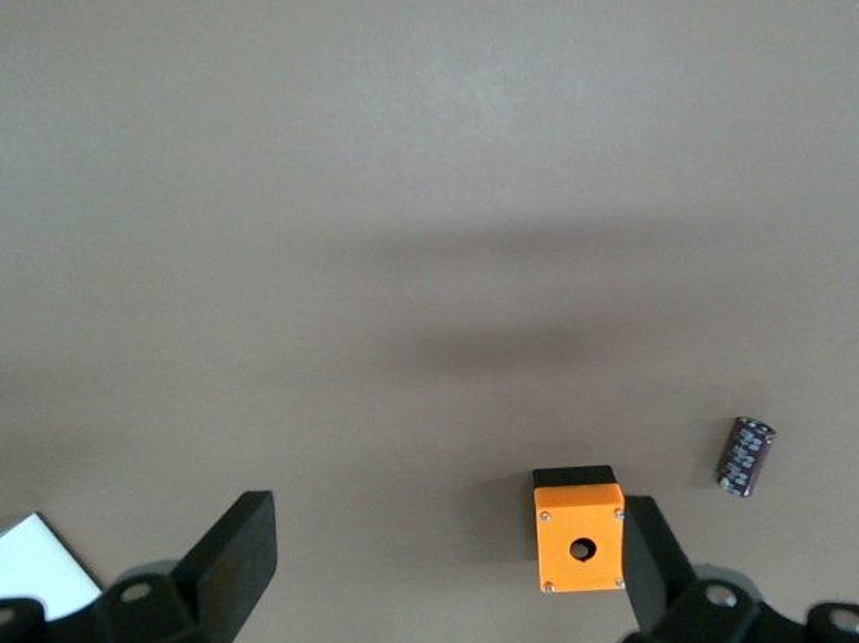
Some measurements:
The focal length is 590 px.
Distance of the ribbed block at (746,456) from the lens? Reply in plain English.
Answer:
Depth: 50cm.
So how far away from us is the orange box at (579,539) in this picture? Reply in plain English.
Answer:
Approximately 49cm.
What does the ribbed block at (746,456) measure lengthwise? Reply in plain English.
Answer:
Looks like 7cm.
